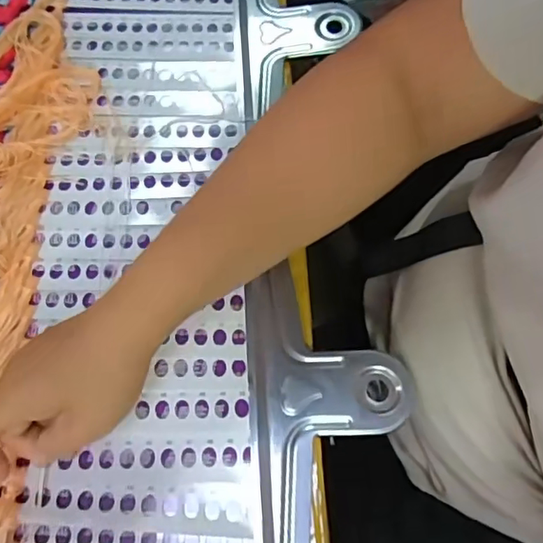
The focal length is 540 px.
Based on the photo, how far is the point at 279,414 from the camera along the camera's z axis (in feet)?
1.214

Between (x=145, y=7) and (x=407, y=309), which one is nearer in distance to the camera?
(x=407, y=309)

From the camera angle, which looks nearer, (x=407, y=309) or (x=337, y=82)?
(x=337, y=82)

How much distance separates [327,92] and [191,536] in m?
0.285

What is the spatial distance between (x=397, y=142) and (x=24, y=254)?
0.271 meters

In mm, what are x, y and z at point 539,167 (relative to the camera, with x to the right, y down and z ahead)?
(131, -52, 277)

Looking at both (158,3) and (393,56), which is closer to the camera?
(393,56)

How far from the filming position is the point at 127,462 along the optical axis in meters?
0.355

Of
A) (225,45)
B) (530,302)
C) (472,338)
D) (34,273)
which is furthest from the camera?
(225,45)

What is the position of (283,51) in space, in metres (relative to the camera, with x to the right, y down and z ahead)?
(0.010, -0.187, 0.449)

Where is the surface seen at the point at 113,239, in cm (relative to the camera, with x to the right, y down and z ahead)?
(-12.1, -2.5, 40.1)

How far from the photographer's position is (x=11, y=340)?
14.41 inches

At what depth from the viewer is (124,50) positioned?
451 millimetres

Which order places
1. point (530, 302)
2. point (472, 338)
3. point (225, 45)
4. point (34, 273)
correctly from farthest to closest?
point (225, 45), point (34, 273), point (472, 338), point (530, 302)

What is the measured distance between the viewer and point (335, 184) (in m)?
0.328

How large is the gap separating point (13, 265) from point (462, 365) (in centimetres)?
31.4

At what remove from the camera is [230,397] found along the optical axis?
373 millimetres

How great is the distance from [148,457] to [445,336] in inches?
8.25

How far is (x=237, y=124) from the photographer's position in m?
0.432

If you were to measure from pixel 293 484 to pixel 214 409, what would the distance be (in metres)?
0.069

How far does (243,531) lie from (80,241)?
23.0 centimetres

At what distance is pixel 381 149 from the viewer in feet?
1.051

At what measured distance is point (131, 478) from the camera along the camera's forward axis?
353 millimetres
